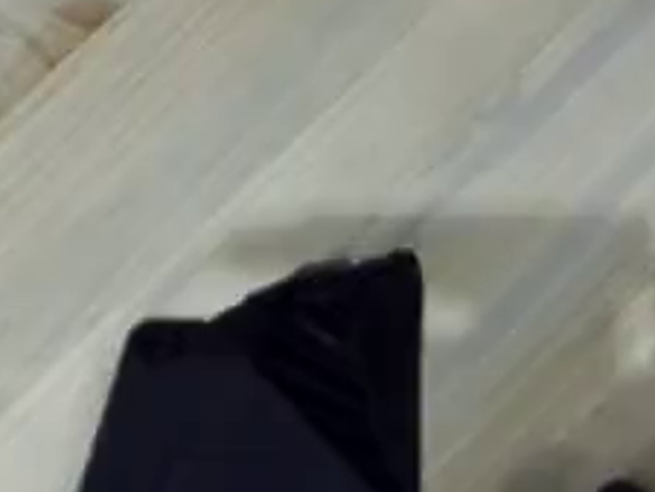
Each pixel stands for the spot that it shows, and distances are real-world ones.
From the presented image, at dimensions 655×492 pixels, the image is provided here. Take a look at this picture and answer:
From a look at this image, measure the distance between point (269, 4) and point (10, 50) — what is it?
110 mm

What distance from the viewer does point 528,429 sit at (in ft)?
1.45

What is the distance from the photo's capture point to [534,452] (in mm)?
441

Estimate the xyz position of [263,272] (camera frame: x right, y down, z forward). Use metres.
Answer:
(-0.026, 0.011, 0.447)

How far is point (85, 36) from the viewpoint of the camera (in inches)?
17.91

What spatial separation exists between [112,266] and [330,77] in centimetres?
12.0

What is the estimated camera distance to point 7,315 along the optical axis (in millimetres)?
451

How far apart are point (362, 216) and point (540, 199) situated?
0.249 ft

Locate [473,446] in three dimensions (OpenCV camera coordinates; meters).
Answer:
(0.061, 0.084, 0.442)

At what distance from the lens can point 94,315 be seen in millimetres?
450

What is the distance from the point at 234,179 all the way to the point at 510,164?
11.7cm

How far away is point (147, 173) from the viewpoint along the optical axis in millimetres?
451

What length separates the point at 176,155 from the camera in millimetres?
451

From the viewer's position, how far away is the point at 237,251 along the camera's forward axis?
1.472ft

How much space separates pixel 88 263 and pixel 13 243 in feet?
0.10

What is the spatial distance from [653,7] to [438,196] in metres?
0.12

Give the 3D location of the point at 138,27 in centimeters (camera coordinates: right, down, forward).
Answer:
(-7.9, -9.2, 45.4)

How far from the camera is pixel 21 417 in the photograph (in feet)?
1.48
